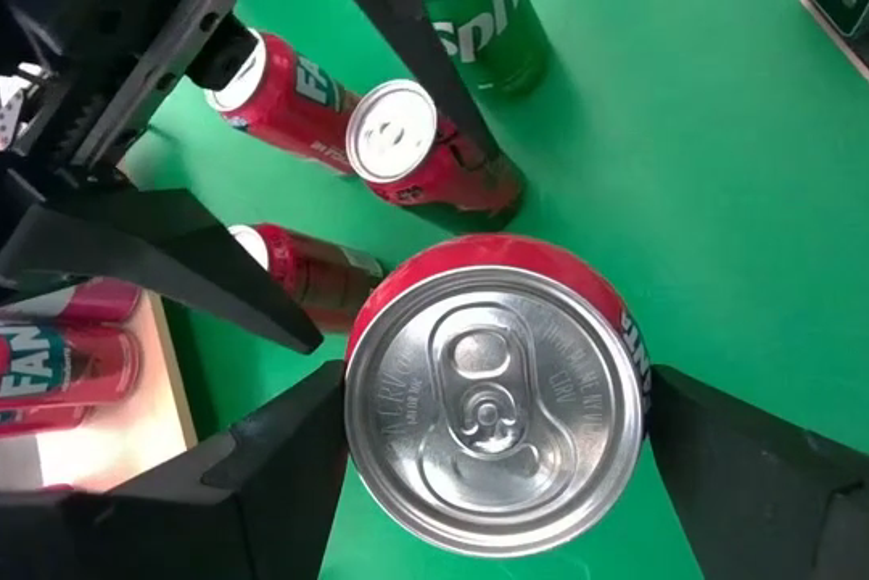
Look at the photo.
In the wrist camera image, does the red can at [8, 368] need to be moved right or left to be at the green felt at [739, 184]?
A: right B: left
A

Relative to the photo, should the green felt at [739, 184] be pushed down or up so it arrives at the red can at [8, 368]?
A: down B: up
A

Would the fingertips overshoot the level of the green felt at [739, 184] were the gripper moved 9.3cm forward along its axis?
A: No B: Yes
A

